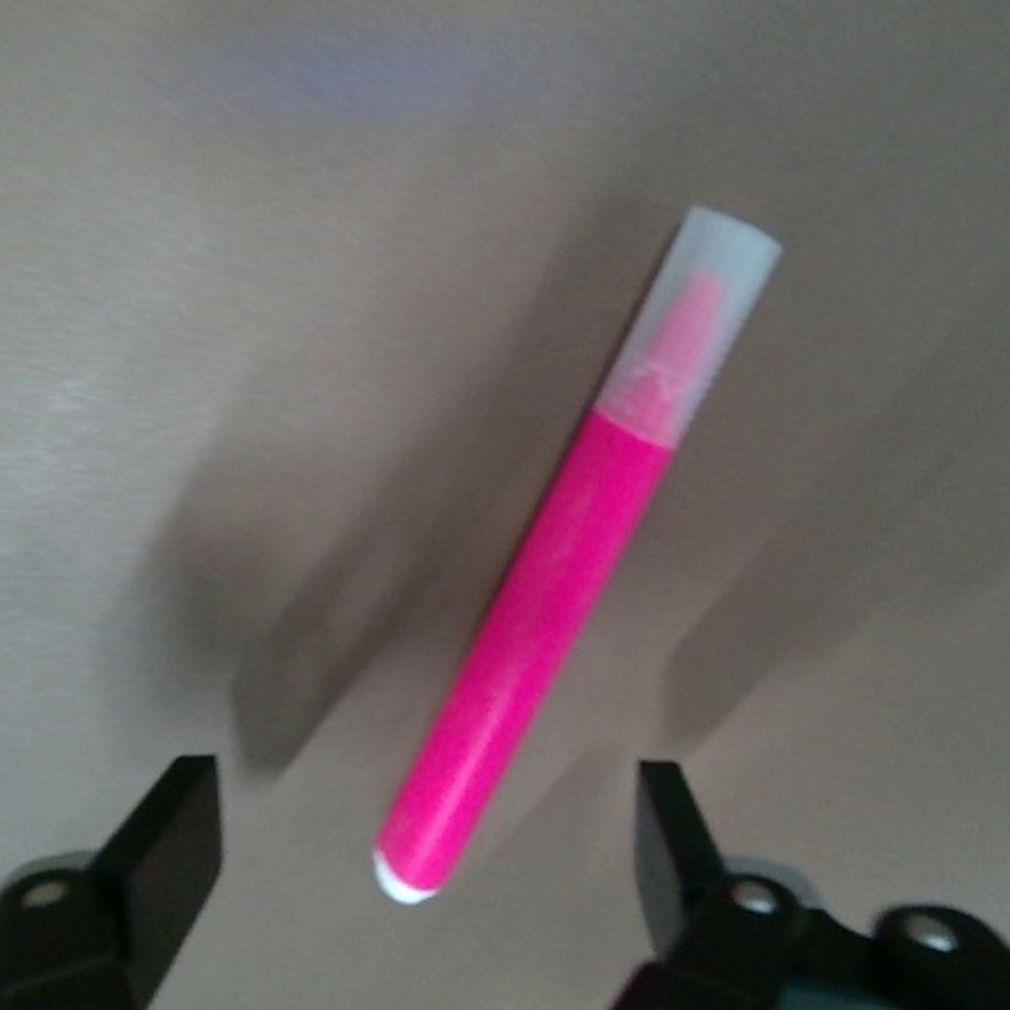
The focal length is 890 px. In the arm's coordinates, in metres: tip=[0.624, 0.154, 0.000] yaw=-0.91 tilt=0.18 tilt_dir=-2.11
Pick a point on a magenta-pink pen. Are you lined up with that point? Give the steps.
Magenta-pink pen: at (720, 262)
Going straight down, the gripper lands at: (435, 795)
Offset right in the picture ~ 0.048 m
Offset up in the picture ~ 0.096 m
Picture right, in the arm's axes = (cos(yaw), sin(yaw)) = (cos(-0.91), sin(-0.91)) = (0.614, -0.790)
Picture up, in the arm's axes = (-sin(yaw), cos(yaw)) = (0.790, 0.614)
Move = offset right * picture right + offset up * picture up = 0.048 * (0.614, -0.790) + 0.096 * (0.790, 0.614) = (0.105, 0.021) m
Target = tip + move = (0.624, 0.154) + (0.105, 0.021) = (0.729, 0.175) m
Length of the move = sqrt(0.105**2 + 0.021**2) = 0.107 m
Lined up (within 0.02 m)? 0.107 >= 0.02, so no
